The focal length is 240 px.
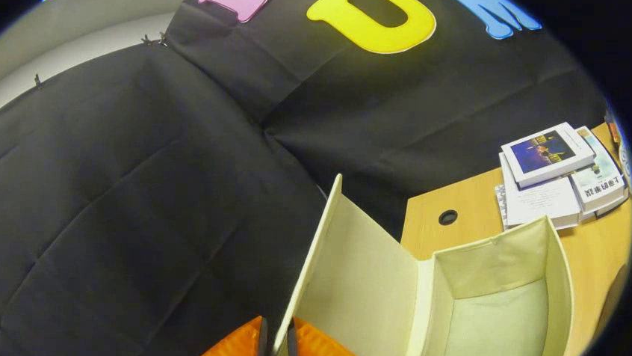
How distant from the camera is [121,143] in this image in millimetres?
513

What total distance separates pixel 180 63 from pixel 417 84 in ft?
2.745

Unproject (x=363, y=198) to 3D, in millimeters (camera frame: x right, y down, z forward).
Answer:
(183, 85, 927)

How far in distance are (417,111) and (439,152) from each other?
0.518ft

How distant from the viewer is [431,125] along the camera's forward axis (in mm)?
665

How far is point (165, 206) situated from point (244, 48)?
66.3 centimetres

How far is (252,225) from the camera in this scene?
698 millimetres

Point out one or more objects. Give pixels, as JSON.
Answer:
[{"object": "lid", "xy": [349, 280]}, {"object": "box", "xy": [562, 295]}, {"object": "desk", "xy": [596, 250]}]

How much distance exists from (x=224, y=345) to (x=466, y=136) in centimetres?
77.3

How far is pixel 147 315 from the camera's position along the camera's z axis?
0.371m

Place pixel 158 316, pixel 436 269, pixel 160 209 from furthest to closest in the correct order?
pixel 160 209 > pixel 158 316 > pixel 436 269

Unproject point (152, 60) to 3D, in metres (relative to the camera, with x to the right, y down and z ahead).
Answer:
(-0.581, -0.571, 0.689)

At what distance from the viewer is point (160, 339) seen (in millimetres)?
357

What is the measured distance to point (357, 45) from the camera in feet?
2.017

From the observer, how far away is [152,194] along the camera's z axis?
524mm

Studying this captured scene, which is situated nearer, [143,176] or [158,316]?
[158,316]

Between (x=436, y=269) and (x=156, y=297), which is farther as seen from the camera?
(x=156, y=297)

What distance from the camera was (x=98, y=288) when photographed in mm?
320
